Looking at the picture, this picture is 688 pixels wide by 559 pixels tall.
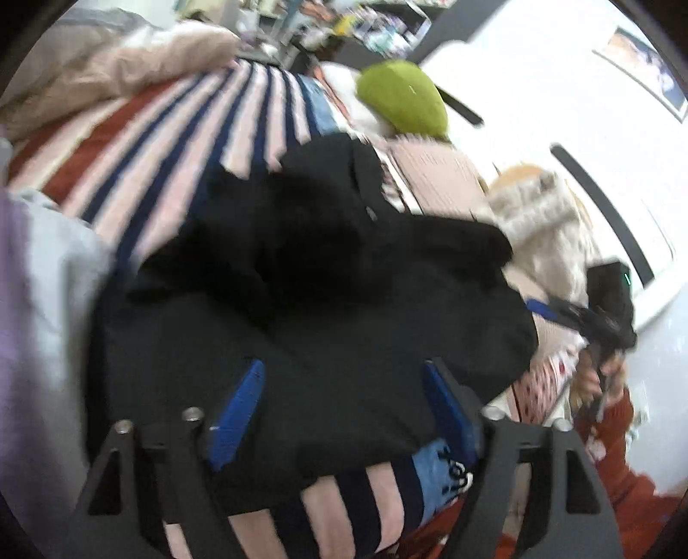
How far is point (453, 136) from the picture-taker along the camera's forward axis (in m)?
0.891

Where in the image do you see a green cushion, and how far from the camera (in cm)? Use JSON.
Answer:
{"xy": [402, 103], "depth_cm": 65.3}

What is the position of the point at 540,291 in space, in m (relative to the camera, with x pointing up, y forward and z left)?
(-0.003, 0.443, -0.420)

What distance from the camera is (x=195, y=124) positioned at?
353 mm

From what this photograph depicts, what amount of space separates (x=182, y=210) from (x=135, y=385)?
0.202m

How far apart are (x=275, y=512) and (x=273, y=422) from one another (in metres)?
0.080

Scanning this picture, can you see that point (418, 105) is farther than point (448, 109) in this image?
No

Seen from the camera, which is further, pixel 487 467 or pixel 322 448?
pixel 322 448

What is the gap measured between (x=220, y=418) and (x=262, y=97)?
77.3 cm

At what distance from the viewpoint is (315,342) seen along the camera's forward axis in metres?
0.225

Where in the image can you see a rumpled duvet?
[108, 73]

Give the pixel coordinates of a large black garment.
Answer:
[327,301]

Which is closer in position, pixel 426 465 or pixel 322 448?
pixel 322 448

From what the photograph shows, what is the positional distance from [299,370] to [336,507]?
128mm

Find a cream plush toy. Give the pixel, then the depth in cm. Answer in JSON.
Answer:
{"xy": [538, 224], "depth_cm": 38.1}

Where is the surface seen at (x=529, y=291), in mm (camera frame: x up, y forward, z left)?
(-3, 428, -374)

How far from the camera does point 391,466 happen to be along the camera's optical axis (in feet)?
0.695

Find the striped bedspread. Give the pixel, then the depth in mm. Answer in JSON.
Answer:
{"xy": [181, 142], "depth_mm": 312}

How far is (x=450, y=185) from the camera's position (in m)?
0.569

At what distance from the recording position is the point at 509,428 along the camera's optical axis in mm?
64

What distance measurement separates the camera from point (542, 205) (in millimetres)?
370

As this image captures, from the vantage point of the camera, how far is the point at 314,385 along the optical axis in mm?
201

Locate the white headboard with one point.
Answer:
(559,108)
